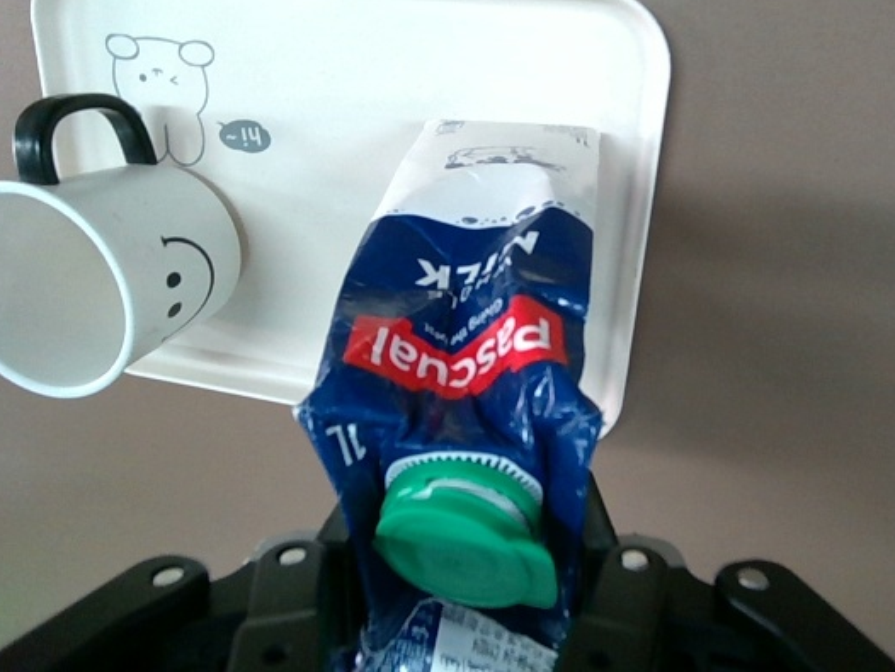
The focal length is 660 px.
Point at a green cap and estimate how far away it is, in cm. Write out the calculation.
Pixel: (458, 523)
Edges: (381, 511), (548, 553)
Size in pixels = √((548 - 381)² + (553 - 511)²) = 172 px
True size ≈ 3.2 cm
Depth = focal length · true size / size in pixels = 660 · 3.2 / 172 = 12.3 cm
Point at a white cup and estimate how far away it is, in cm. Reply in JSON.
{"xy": [87, 293], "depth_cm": 32.4}
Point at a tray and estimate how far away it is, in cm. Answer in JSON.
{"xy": [291, 77], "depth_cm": 31.5}
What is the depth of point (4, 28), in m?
0.338
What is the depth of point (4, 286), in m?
0.299
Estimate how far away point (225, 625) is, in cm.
10.6
